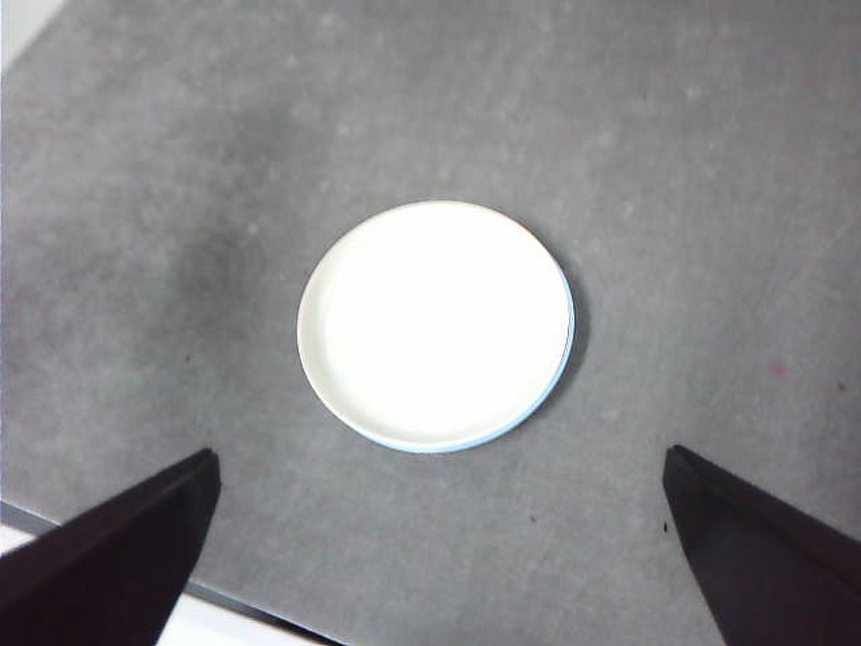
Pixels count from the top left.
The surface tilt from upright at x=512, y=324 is 85°.
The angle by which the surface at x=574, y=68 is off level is 0°.
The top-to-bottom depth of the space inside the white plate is 2.1 centimeters.
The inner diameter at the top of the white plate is 19.8 centimeters.
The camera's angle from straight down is 30°.
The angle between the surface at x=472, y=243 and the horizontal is 26°.
